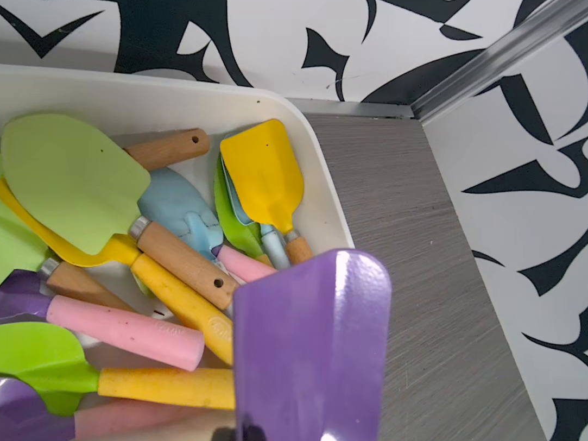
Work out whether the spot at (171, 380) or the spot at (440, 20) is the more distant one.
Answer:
spot at (440, 20)
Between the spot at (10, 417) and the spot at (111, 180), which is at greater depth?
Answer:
spot at (111, 180)
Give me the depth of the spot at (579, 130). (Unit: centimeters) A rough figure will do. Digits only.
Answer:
58
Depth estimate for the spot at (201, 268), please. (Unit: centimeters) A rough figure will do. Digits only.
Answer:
24
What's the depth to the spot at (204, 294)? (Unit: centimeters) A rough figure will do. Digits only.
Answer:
24
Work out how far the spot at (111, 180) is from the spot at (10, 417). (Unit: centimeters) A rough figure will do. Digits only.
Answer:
15
